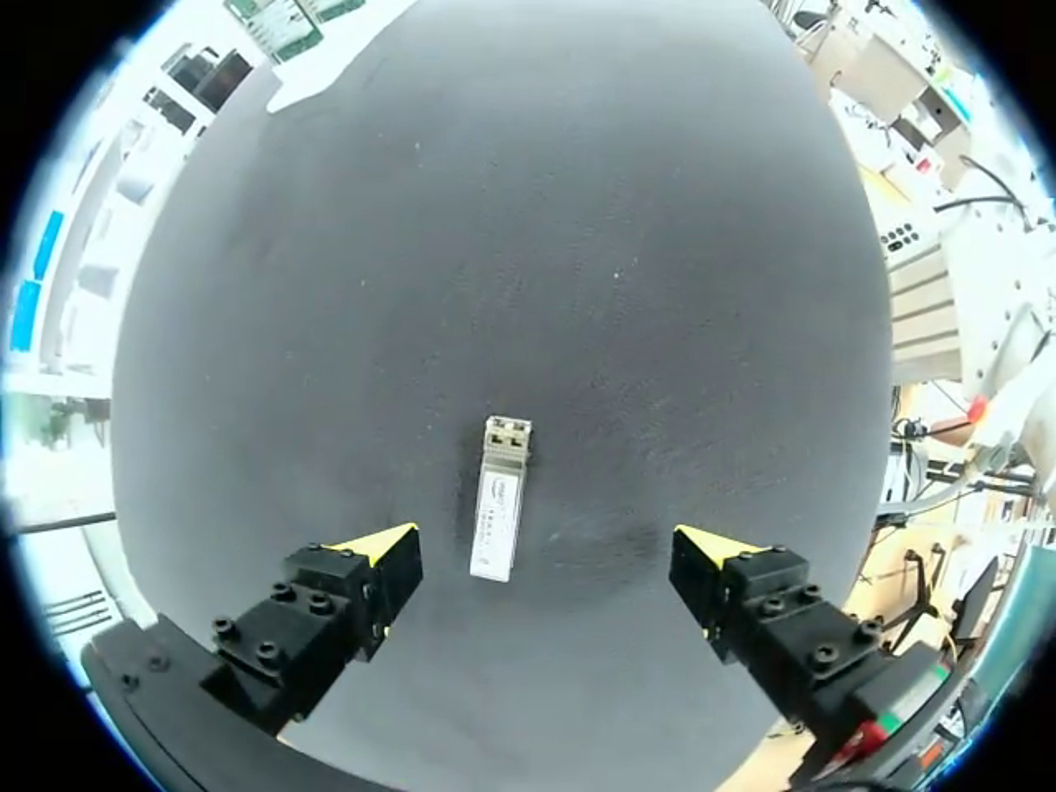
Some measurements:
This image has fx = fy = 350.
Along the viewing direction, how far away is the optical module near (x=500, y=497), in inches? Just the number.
4.2
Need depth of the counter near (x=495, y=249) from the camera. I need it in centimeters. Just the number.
12.2
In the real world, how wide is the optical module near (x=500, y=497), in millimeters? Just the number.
14
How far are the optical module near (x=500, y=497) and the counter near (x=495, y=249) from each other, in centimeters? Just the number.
8.9
